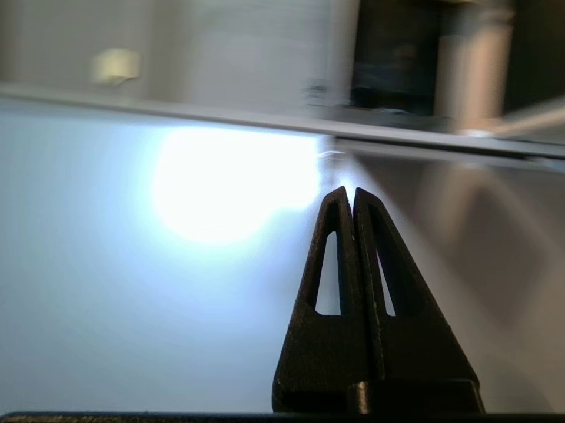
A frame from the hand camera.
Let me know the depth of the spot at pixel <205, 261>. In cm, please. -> 65
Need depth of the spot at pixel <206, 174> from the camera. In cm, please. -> 66
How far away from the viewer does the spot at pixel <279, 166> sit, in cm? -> 66
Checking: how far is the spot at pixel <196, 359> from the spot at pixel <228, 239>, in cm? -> 20
